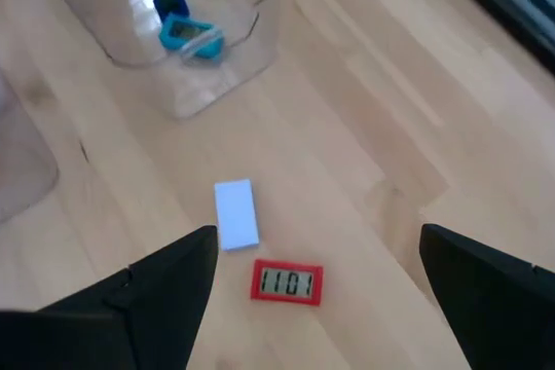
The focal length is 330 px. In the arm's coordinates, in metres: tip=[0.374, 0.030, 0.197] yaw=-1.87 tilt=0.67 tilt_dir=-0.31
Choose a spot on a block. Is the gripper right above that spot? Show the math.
Block: at (234, 200)
Where the gripper would land: (301, 272)
Offset right in the picture ≈ -0.063 m
Offset up in the picture ≈ 0.064 m
Picture right, in the arm's axes = (cos(yaw), sin(yaw)) = (cos(-1.87), sin(-1.87)) = (-0.295, -0.956)
Picture up, in the arm's axes = (-sin(yaw), cos(yaw)) = (0.956, -0.295)
Move = offset right × picture right + offset up × picture up = -0.063 × (-0.295, -0.956) + 0.064 × (0.956, -0.295) = (0.080, 0.041) m
New position = tip + move = (0.374, 0.030) + (0.080, 0.041) = (0.454, 0.071) m
Distance to move = √(0.080² + 0.041²) = 0.090 m
Lined up (within 0.02 m)? 0.090 ≥ 0.02, so no
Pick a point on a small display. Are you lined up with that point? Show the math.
Small display: at (287, 282)
Where the gripper would land: (301, 272)
Offset right in the picture ≈ -0.014 m
Offset up in the picture ≈ -0.009 m
Picture right, in the arm's axes = (cos(yaw), sin(yaw)) = (cos(-1.87), sin(-1.87)) = (-0.295, -0.956)
Picture up, in the arm's axes = (-sin(yaw), cos(yaw)) = (0.956, -0.295)
Move = offset right × picture right + offset up × picture up = -0.014 × (-0.295, -0.956) + (-0.009) × (0.956, -0.295) = (-0.004, 0.016) m
New position = tip + move = (0.374, 0.030) + (-0.004, 0.016) = (0.370, 0.046) m
Distance to move = √((-0.004)² + 0.016²) = 0.016 m
Lined up (within 0.02 m)? 0.016 < 0.02, so yes
